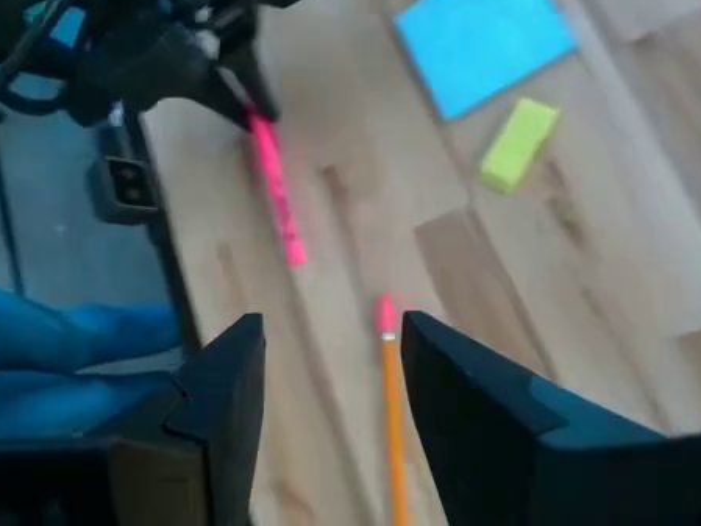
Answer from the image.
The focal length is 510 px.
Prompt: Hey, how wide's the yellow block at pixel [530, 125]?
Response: 2.1 cm

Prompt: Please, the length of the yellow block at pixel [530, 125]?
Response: 5.3 cm

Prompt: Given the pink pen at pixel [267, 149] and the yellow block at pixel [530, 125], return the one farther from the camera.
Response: the pink pen

